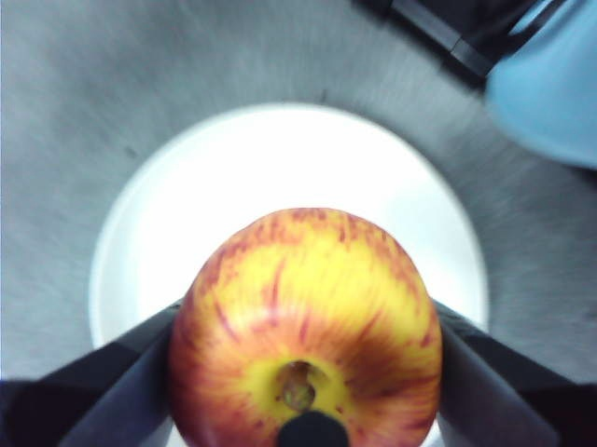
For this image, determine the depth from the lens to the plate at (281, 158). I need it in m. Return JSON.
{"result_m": 0.238}
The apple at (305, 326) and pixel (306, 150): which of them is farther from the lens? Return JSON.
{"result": "pixel (306, 150)"}
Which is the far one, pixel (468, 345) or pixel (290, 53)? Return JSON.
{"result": "pixel (290, 53)"}
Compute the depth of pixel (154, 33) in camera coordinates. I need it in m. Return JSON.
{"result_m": 0.262}
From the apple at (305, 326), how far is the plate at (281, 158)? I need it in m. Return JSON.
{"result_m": 0.166}
